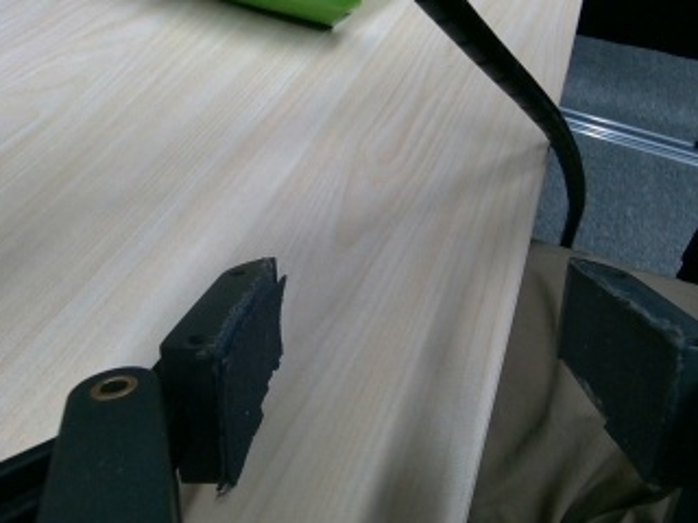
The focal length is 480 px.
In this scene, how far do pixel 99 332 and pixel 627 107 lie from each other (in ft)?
4.695

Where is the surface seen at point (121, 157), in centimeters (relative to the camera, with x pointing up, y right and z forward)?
(4.6, -10.0, 21.5)

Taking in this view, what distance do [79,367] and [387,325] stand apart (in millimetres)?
102

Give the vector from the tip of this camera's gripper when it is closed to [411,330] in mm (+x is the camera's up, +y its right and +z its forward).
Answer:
(-17, 5, 53)

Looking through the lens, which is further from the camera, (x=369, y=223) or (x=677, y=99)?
(x=677, y=99)

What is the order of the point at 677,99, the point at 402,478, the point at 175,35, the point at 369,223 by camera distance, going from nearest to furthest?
the point at 402,478, the point at 369,223, the point at 175,35, the point at 677,99

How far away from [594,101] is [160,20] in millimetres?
1279

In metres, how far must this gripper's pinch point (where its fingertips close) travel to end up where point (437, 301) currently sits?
0.062

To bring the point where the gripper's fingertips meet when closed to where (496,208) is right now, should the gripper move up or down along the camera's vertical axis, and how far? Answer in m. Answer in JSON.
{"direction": "up", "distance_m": 0.031}

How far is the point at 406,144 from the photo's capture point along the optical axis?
0.223m

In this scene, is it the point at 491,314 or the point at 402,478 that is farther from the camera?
the point at 491,314

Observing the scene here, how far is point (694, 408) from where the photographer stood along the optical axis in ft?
0.221

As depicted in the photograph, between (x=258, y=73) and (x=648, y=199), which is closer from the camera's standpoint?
(x=258, y=73)

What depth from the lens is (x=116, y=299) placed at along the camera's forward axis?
0.173 meters

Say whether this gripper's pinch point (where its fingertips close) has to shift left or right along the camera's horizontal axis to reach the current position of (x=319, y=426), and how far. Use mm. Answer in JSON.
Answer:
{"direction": "left", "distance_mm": 26}

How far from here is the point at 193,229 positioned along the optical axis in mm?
192

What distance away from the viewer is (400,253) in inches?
7.30

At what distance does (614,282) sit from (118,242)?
17.2cm

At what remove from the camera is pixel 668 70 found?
134.1 cm

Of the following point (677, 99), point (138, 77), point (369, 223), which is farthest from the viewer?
point (677, 99)

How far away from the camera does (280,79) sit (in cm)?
25.1

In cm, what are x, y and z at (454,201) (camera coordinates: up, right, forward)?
(2.6, 4.6, 20.2)

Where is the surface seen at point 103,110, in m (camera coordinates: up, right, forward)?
(0.073, -0.117, 0.234)

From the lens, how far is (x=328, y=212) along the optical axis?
198mm

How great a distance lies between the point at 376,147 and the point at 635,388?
0.167m

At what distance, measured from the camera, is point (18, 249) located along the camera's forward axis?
186 mm
